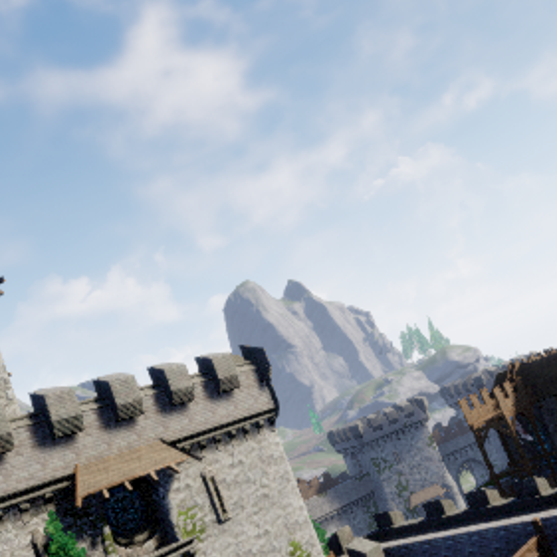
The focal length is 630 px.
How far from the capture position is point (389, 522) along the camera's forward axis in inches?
1510

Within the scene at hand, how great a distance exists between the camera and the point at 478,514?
3383cm

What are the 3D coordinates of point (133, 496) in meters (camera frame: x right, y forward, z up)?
(-6.53, 27.56, -9.94)

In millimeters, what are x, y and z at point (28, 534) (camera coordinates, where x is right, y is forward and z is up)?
(-9543, 23205, -9850)

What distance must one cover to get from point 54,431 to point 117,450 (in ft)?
9.93

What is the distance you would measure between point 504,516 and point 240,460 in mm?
14700

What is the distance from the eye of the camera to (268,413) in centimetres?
3360

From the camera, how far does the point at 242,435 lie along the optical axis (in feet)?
105

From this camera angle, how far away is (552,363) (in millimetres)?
52793

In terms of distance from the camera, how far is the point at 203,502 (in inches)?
1133

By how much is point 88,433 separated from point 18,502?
158 inches

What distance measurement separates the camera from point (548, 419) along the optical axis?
170 feet

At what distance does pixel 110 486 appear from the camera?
2491 centimetres

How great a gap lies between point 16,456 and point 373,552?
18832 mm

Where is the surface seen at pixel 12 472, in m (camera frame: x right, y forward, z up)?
(-10.15, 23.52, -7.53)

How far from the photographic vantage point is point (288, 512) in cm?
3180
